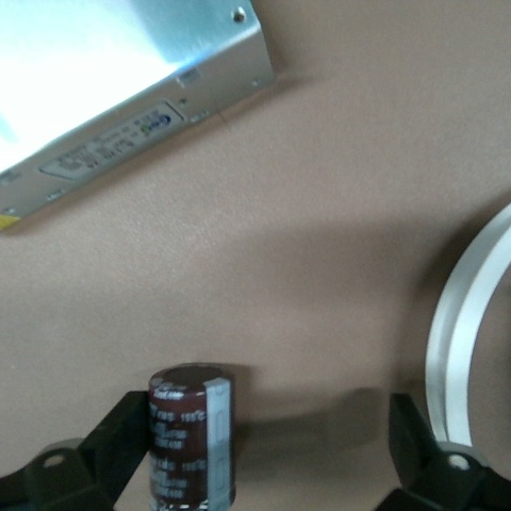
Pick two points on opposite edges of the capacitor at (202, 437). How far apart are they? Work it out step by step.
Real span ≈ 2.7 cm
Opposite edges: (151, 438), (233, 437)
Span in the image = √((233 - 151)² + (438 - 437)²) = 82 px
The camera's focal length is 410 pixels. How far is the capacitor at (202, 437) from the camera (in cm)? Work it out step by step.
Distance = focal length × real span / span in the image = 410 × 2.7 / 82 = 13.5 cm
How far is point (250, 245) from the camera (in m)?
0.158
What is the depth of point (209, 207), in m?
0.158
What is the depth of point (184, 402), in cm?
13.0
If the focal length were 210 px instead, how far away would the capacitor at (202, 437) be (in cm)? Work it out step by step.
Distance = focal length × real span / span in the image = 210 × 2.7 / 82 = 6.9 cm
